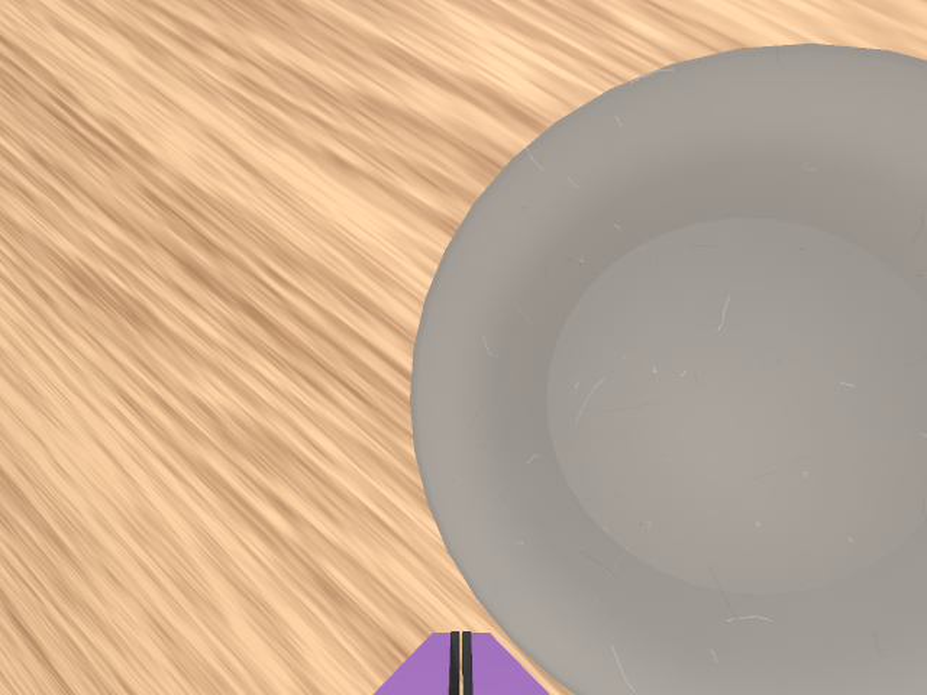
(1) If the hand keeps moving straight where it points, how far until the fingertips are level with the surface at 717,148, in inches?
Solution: 2.5 in
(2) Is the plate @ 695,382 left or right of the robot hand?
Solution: right
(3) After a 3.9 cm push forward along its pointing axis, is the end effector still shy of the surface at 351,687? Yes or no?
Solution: yes
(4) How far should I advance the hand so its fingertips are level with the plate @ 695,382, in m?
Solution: 0.061 m
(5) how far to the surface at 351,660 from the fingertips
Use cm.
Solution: 12.9 cm
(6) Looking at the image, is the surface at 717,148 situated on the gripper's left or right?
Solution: right
